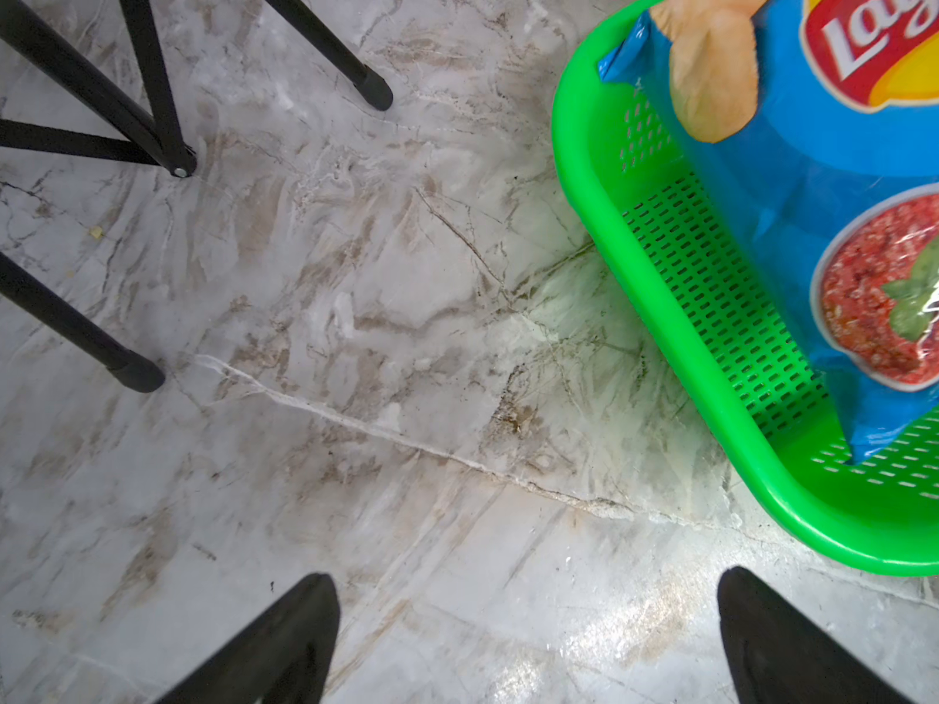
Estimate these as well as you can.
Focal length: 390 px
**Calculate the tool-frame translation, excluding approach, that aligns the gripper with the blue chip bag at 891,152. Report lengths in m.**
0.127 m to the right and 0.088 m up.

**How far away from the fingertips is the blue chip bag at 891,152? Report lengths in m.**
Around 0.179 m.

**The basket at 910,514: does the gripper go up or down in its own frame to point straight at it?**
Down.

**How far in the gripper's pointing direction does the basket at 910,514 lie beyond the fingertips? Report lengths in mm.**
Around 50 mm.

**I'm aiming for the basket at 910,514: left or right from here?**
Right.

